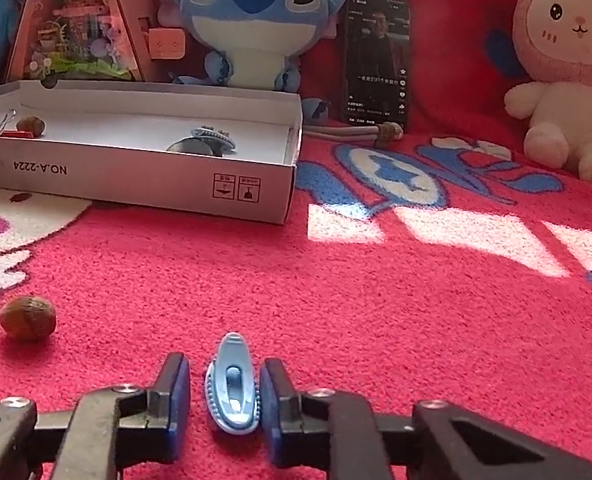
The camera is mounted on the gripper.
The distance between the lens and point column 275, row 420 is 10.3cm.
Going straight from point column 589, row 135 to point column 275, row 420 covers 49.7cm.
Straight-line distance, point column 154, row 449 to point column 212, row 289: 13.3cm.
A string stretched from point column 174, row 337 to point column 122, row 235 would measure 8.8cm.
